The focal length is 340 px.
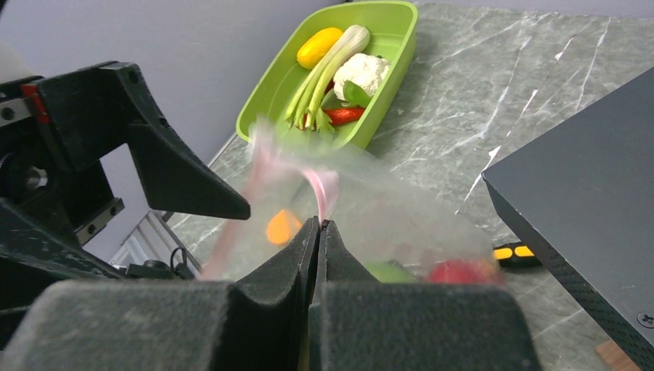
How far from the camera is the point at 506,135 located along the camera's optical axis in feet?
1.573

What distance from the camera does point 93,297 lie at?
0.033 m

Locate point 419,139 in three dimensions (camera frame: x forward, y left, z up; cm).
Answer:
(54.1, -15.1, 7.5)

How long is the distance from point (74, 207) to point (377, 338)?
23.4 centimetres

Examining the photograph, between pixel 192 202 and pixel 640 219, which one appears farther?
pixel 192 202

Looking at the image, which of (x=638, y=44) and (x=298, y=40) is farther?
(x=298, y=40)

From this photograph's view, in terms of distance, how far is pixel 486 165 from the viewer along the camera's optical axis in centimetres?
47.1

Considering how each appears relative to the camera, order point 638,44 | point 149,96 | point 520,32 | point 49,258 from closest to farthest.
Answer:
point 49,258 → point 149,96 → point 638,44 → point 520,32

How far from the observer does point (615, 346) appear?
31.7cm

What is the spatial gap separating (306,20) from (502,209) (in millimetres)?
653

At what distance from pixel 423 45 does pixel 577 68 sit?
0.857 ft

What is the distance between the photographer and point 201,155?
2.591 feet

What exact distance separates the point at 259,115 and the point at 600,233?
24.11 inches

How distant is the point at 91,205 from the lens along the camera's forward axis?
215 mm

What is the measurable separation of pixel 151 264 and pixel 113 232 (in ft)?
0.995

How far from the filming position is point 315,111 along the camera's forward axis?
57.3cm

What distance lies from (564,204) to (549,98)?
0.405 meters

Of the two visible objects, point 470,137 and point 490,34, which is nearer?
point 470,137

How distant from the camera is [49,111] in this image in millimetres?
172

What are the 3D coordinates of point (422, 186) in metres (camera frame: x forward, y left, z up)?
(0.498, -0.143, -0.002)

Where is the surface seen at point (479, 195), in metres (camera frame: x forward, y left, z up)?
(0.455, -0.210, -0.013)

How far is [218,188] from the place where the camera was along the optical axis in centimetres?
22.5

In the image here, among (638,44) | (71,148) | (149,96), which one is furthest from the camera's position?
(638,44)
